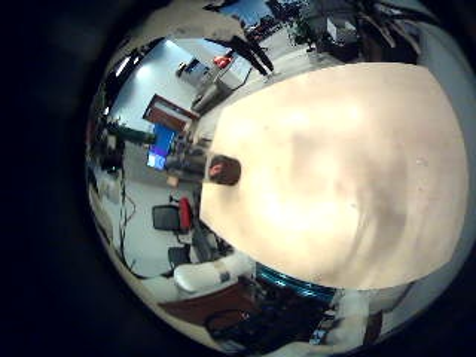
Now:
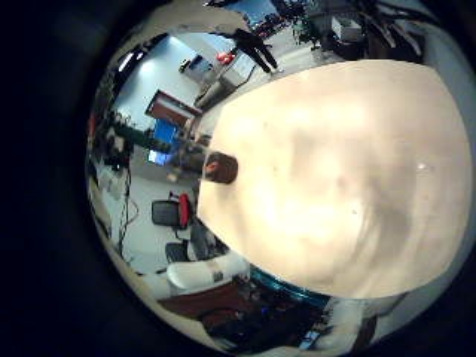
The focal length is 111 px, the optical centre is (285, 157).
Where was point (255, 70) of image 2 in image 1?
[251, 72]
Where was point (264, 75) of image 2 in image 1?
[260, 77]
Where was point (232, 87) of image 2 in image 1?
[229, 89]
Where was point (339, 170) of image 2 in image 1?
[338, 168]
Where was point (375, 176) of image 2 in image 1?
[373, 173]
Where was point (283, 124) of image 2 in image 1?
[283, 126]
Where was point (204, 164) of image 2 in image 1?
[206, 166]
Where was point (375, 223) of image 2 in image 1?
[373, 215]
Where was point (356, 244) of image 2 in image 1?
[357, 238]
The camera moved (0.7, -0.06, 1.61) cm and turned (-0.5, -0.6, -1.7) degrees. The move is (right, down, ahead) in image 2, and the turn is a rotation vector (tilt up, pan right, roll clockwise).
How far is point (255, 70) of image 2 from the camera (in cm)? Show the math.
Match in image 1: (251, 72)
Lens distortion: too large to triangulate
Depth by eye: about 233.5 cm
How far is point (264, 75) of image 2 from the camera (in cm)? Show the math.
Match in image 1: (260, 77)
Lens distortion: too large to triangulate
Depth by eye: about 201.2 cm
